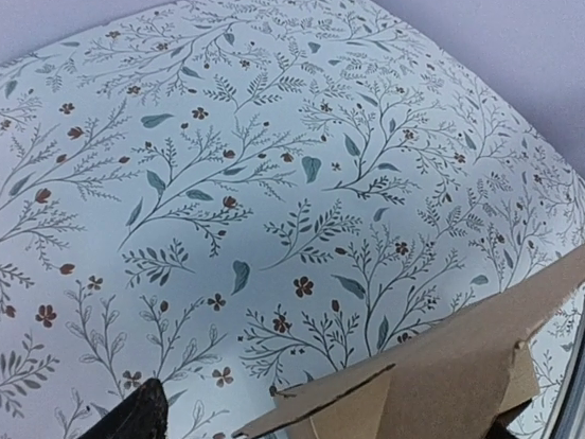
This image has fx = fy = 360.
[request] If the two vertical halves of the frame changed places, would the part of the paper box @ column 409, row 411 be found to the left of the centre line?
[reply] Yes.
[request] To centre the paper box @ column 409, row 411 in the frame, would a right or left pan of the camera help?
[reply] Right.
